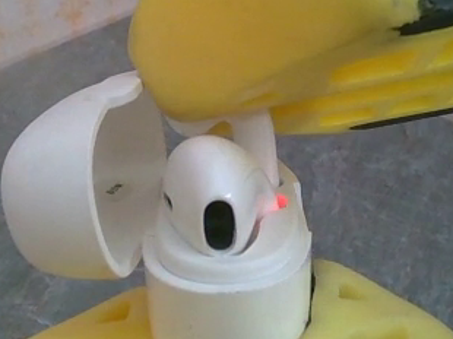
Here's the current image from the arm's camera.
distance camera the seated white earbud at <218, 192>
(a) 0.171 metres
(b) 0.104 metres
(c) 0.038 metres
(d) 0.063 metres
(d) 0.063 metres
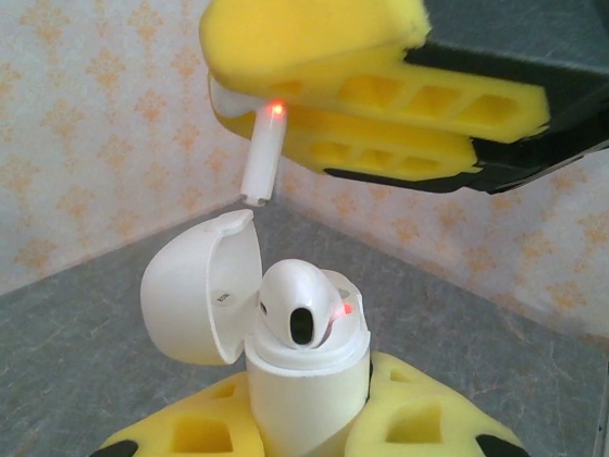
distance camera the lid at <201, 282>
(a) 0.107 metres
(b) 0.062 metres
(b) 0.062 metres
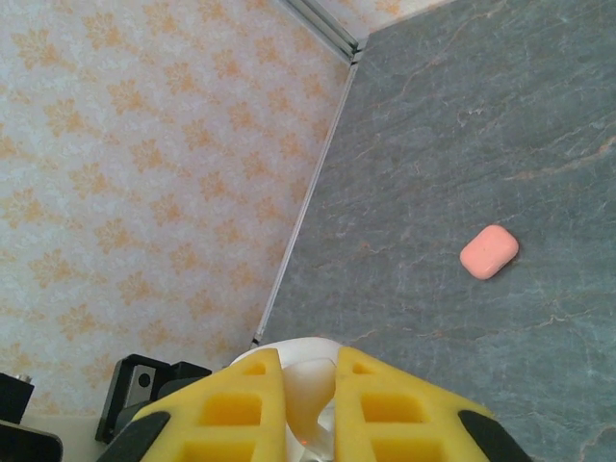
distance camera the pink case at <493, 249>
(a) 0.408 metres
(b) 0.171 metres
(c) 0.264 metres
(a) 0.408 metres
